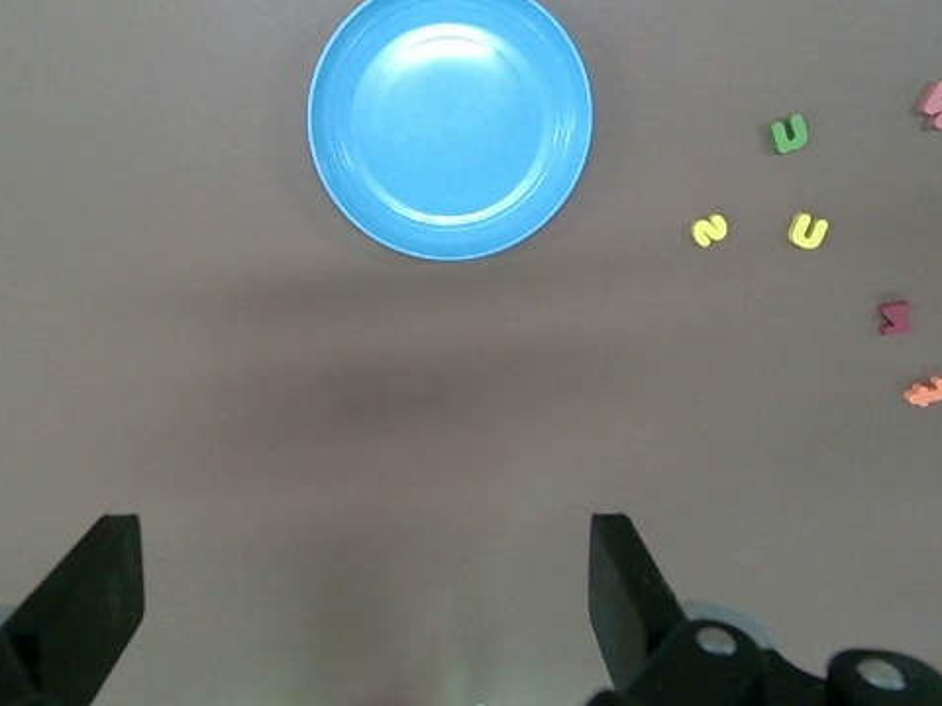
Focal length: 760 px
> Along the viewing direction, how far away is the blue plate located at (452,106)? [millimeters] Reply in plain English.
From where the picture was taken, the blue plate located at (452,106) is about 543 millimeters away.
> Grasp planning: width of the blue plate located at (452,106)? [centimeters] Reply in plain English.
The real-world width of the blue plate located at (452,106) is close to 19.6 centimeters.
